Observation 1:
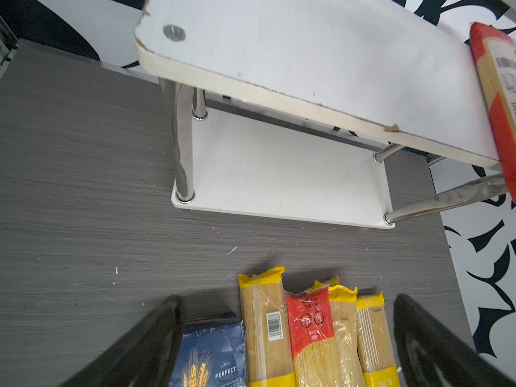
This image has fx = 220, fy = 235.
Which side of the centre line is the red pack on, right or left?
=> right
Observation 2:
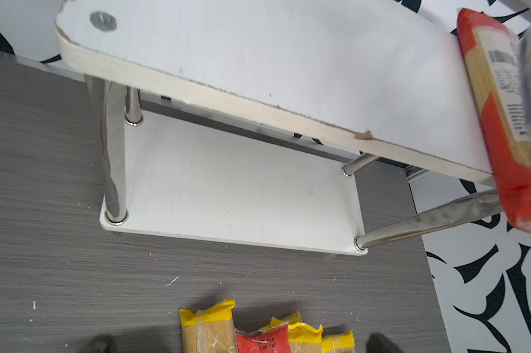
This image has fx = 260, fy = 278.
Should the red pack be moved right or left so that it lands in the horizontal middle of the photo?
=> left
